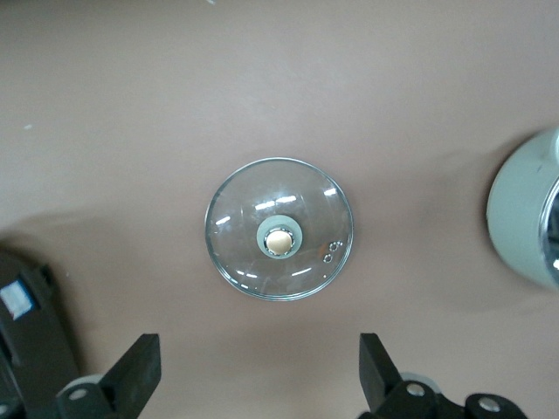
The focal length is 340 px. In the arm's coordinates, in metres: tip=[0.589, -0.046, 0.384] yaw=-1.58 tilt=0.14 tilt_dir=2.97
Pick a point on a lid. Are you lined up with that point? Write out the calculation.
Lid: at (279, 228)
Going straight down, the gripper lands at: (280, 198)
Error right in the image ≈ -0.002 m
Error up in the image ≈ -0.039 m
Image right, in the arm's axes = (cos(yaw), sin(yaw)) = (cos(-1.58), sin(-1.58)) = (-0.009, -1.000)
Image up, in the arm's axes = (-sin(yaw), cos(yaw)) = (1.000, -0.009)
Move = error right × image right + error up × image up = -0.002 × (-0.009, -1.000) + (-0.039) × (1.000, -0.009) = (-0.039, 0.002) m
Target = tip + move = (0.589, -0.046) + (-0.039, 0.002) = (0.550, -0.044) m
Length of the move = √((-0.039)² + 0.002²) = 0.039 m
Lined up (within 0.02 m)? 0.039 ≥ 0.02, so no
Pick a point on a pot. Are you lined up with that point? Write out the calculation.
Pot: at (523, 214)
Going straight down, the gripper lands at: (280, 198)
Error right in the image ≈ 0.318 m
Error up in the image ≈ -0.007 m
Image right, in the arm's axes = (cos(yaw), sin(yaw)) = (cos(-1.58), sin(-1.58)) = (-0.009, -1.000)
Image up, in the arm's axes = (-sin(yaw), cos(yaw)) = (1.000, -0.009)
Move = error right × image right + error up × image up = 0.318 × (-0.009, -1.000) + (-0.007) × (1.000, -0.009) = (-0.010, -0.318) m
Target = tip + move = (0.589, -0.046) + (-0.010, -0.318) = (0.579, -0.364) m
Length of the move = √((-0.010)² + (-0.318)²) = 0.318 m
Lined up (within 0.02 m)? 0.318 ≥ 0.02, so no
